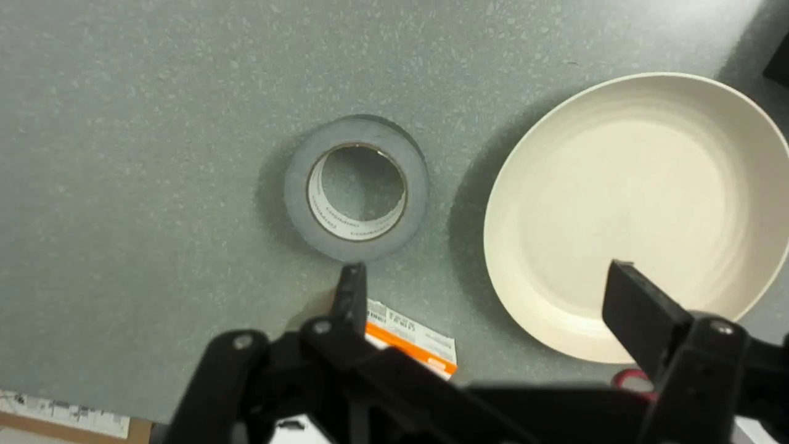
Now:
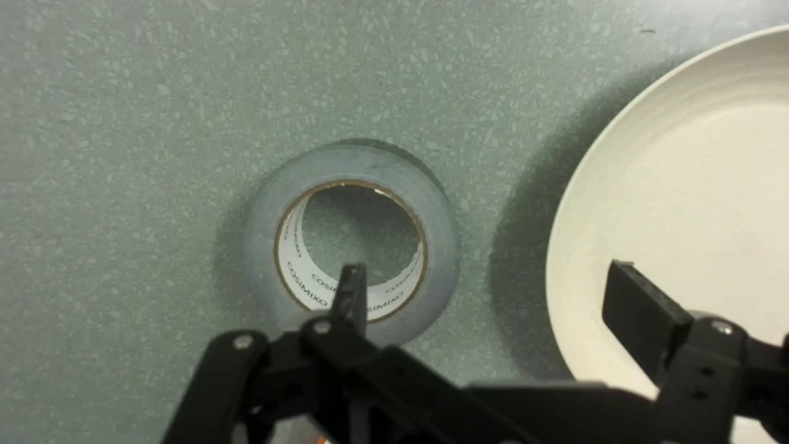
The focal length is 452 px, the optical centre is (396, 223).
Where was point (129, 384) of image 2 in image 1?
[183, 275]
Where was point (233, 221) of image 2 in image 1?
[273, 163]
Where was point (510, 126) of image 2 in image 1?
[474, 117]
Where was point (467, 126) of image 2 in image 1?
[445, 114]
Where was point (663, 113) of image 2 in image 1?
[576, 121]
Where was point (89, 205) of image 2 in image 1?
[169, 141]
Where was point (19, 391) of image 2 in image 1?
[100, 273]
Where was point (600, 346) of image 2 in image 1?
[520, 277]
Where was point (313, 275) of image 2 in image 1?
[327, 208]
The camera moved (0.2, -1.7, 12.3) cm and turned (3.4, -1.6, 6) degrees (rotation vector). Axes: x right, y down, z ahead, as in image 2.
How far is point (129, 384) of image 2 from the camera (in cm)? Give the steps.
Same point in image 1: (183, 275)
Lens distortion: small
Without the rotation = (183, 275) rotated by (-3.4, 1.6, -6) degrees = (204, 323)
Parallax in x = 204 − 129 = 75 px
Pixels from centre = 204 − 396 = -192 px
Depth = (focal length × move right − pixels from centre × move ahead) ÷ parallax = (452 × 0.2 − (-192) × 12.3) ÷ 75 = (90.4 − (-2361.6)) ÷ 75 = 2452 ÷ 75 = 32.7 cm
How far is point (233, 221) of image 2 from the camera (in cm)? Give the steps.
Same point in image 1: (273, 163)
Lens distortion: small
Without the rotation = (273, 163) rotated by (-3.4, 1.6, -6) degrees = (283, 203)
Parallax in x = 283 − 233 = 50 px
Pixels from centre = 283 − 396 = -113 px
Depth = (focal length × move right − pixels from centre × move ahead) ÷ parallax = (452 × 0.2 − (-113) × 12.3) ÷ 50 = (90.4 − (-1389.9)) ÷ 50 = 1480.3 ÷ 50 = 29.6 cm
